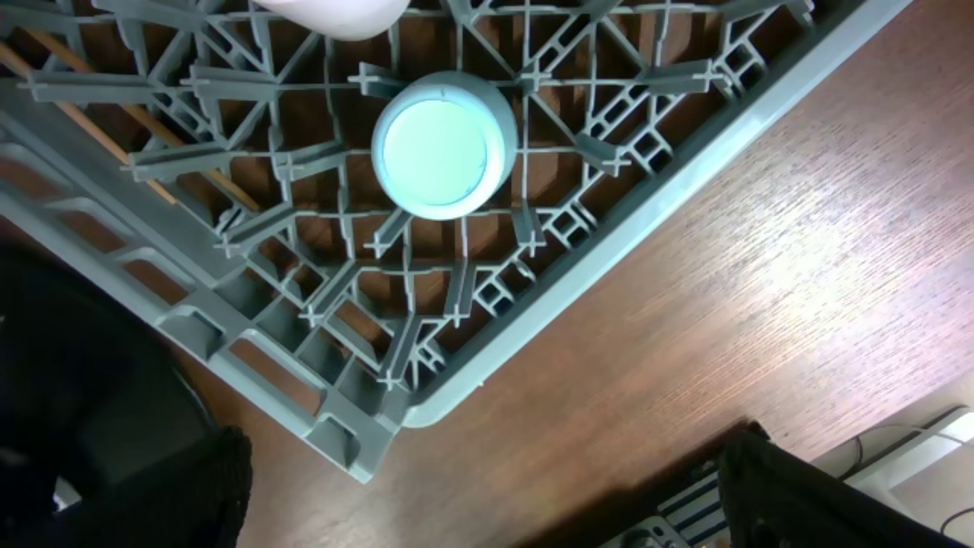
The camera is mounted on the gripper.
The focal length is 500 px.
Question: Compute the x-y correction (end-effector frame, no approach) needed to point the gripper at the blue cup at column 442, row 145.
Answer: 0.018 metres to the left and 0.033 metres up

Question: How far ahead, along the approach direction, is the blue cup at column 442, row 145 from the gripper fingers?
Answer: 0.143 metres

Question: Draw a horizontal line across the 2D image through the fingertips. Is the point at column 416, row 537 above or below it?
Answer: below

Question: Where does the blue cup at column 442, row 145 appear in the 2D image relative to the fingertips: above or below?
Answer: above

